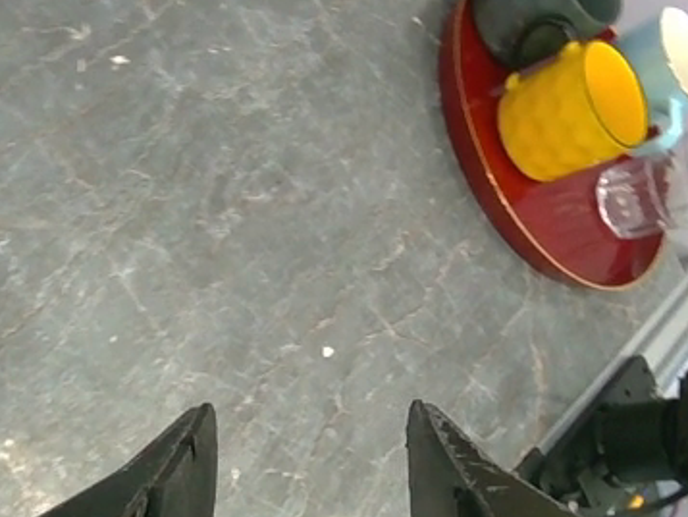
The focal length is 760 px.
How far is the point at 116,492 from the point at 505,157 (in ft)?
1.851

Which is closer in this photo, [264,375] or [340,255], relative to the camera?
[264,375]

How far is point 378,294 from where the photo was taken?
498 millimetres

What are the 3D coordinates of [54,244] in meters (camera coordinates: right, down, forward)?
(-0.141, -0.007, 0.366)

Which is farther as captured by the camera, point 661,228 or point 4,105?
point 661,228

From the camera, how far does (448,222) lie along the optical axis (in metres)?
0.563

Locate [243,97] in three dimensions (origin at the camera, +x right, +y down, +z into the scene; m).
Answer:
(-0.062, -0.098, 0.470)

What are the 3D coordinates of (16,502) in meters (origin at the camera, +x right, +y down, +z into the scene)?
(-0.145, 0.108, 0.322)

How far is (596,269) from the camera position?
667 mm

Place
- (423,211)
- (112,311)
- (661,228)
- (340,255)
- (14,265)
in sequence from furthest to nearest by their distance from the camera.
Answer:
(661,228) > (423,211) > (340,255) > (112,311) > (14,265)

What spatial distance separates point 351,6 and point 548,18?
0.502 feet

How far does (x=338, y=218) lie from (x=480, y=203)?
0.482 ft

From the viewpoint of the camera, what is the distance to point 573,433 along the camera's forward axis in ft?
1.914

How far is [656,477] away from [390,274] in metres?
0.256

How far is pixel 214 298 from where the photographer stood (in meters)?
0.417

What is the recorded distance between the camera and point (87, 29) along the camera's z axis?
41.2 centimetres

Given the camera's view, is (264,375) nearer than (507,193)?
Yes

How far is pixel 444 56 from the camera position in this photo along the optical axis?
601 millimetres

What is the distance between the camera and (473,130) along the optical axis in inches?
22.26

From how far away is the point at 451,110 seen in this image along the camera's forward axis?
0.584 metres

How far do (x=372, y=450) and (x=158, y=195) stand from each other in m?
0.199

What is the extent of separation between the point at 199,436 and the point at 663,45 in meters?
0.584

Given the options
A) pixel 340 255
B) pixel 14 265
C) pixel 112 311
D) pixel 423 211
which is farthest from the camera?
pixel 423 211
